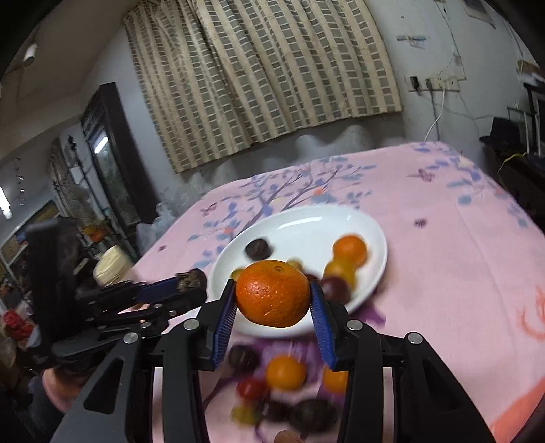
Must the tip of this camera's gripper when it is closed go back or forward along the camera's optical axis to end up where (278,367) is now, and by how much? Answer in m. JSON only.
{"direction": "forward", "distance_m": 0.028}

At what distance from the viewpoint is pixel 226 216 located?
1.797 ft

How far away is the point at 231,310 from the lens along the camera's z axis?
0.102m

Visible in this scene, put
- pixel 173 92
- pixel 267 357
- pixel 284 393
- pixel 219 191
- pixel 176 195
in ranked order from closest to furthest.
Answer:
pixel 284 393 → pixel 267 357 → pixel 219 191 → pixel 173 92 → pixel 176 195

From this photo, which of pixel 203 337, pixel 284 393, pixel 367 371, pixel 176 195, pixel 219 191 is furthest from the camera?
pixel 176 195

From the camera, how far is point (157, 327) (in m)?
0.117

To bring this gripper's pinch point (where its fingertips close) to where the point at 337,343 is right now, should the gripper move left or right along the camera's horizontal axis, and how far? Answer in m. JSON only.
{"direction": "right", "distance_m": 0.024}

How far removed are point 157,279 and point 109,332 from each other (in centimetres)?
35.5

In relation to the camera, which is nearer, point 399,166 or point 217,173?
point 399,166

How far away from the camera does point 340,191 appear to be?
0.449 metres

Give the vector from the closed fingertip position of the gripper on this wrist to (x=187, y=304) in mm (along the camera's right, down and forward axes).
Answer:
(-71, 22, 23)

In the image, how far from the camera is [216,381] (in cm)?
18.8

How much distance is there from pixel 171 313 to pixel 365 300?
0.198 meters

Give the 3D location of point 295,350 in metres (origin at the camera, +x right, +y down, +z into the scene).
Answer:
(0.023, 0.125, 0.196)

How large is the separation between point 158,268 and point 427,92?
4.378ft

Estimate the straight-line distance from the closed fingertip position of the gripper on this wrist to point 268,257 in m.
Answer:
0.211

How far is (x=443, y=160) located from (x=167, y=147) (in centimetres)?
146.5

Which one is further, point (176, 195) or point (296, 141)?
point (176, 195)

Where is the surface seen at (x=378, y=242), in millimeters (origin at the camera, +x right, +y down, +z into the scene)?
(135, 13, 247)

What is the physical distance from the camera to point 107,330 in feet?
0.315

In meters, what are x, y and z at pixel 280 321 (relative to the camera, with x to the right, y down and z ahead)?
(0.003, 0.047, 0.103)

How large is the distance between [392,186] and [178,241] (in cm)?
54.5

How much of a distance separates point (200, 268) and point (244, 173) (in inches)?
37.60

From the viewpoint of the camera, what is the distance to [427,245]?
23.1cm

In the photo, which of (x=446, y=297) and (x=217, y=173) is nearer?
(x=446, y=297)

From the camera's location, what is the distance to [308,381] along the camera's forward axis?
16.2cm

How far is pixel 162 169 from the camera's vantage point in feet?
4.628
